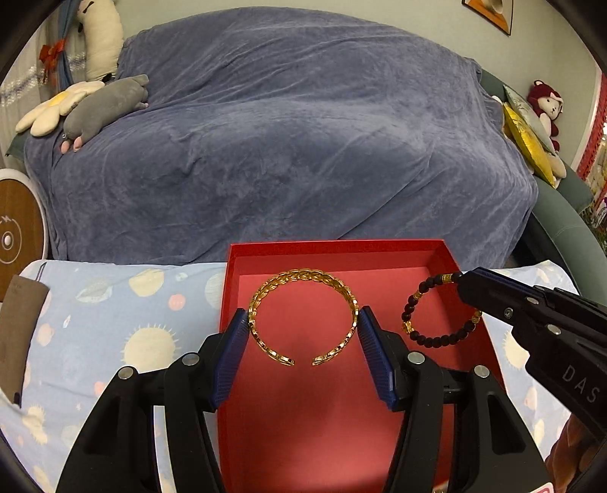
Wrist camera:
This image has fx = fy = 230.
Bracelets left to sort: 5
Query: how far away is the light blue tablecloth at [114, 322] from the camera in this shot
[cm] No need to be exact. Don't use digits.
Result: nineteen centimetres
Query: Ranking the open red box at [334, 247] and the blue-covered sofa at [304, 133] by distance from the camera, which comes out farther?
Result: the blue-covered sofa
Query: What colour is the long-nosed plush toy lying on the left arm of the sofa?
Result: The plush toy is grey.
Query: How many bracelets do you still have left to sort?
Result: I have 5 bracelets left to sort.
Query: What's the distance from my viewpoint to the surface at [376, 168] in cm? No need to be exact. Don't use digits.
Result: sixty centimetres
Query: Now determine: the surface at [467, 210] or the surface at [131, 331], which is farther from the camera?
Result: the surface at [467, 210]
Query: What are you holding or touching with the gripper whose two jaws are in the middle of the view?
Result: I'm holding a gold open bracelet between the two jaws.
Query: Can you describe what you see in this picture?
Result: Black gripper jaws are in front of a shallow red box on a light blue patterned cloth, with a gold open bracelet between them and a dark beaded bracelet held at the right, while a sofa with a blue-grey cover and plush toys stands behind.
